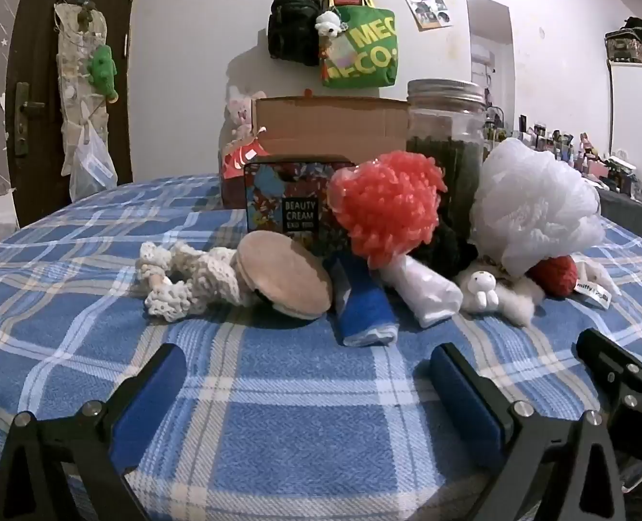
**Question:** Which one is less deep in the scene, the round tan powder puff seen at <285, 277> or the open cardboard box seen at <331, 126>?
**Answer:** the round tan powder puff

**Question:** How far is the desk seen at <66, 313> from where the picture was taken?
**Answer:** 12.3cm

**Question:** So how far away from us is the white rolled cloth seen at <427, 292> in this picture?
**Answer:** 13.4cm

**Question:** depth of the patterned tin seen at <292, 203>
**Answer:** 18.1cm

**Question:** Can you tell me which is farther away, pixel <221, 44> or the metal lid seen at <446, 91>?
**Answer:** pixel <221, 44>

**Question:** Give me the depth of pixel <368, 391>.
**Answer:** 10.0cm

